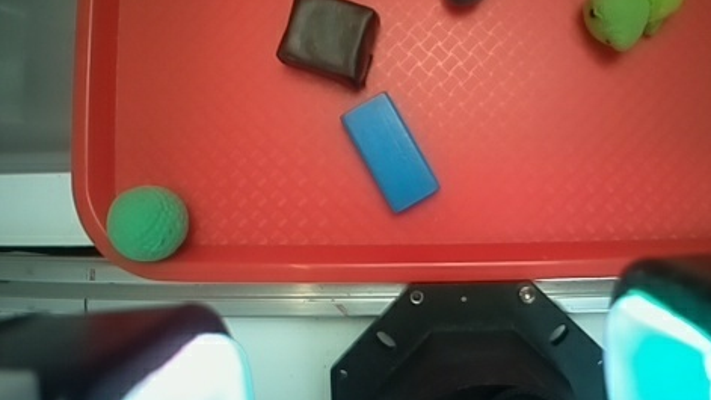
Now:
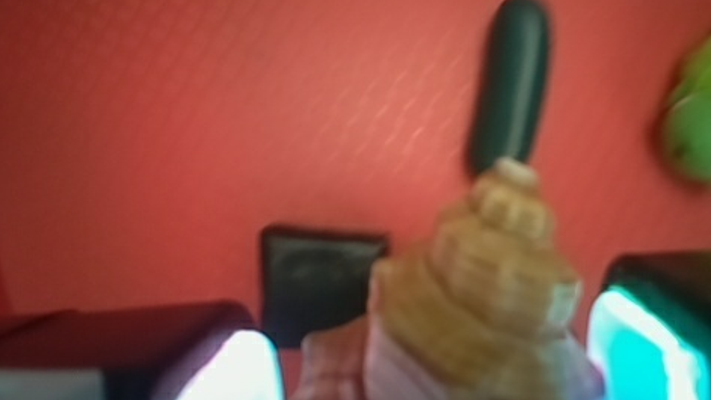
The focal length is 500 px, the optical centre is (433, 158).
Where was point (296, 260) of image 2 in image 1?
[315, 13]
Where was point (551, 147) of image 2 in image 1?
[507, 3]
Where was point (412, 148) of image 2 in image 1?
out of view
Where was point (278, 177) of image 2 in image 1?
out of view
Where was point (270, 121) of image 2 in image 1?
out of view
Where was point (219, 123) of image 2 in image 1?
out of view
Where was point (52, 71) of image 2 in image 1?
out of view
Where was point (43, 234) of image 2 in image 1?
out of view
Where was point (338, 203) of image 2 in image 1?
out of view
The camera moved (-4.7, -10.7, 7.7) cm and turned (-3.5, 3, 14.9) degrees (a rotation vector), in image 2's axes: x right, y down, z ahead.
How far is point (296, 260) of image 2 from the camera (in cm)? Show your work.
Same point in image 1: (315, 13)
Lens distortion: small
Corrected for the turn = (315, 13) rotated by (3.5, -3, -14.9) degrees = (246, 17)
Parallax in y = 17 − 260 = -243 px
Pixels from centre = 17 − 158 = -141 px
Depth = (focal length × move down − pixels from centre × move ahead) / parallax = (500 × (-10.7) − (-141) × 7.7) / (-243) = (-5350 − (-1085.7)) / (-243) = -4264.3 / (-243) = 17.5 cm
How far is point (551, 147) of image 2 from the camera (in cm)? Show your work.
Same point in image 1: (507, 3)
Lens distortion: small
Corrected for the turn = (507, 3) rotated by (3.5, -3, -14.9) degrees = (435, -41)
Parallax in y = -41 − 147 = -188 px
Pixels from centre = -41 − 158 = -199 px
Depth = (focal length × move down − pixels from centre × move ahead) / parallax = (500 × (-10.7) − (-199) × 7.7) / (-188) = (-5350 − (-1532.3)) / (-188) = -3817.7 / (-188) = 20.3 cm
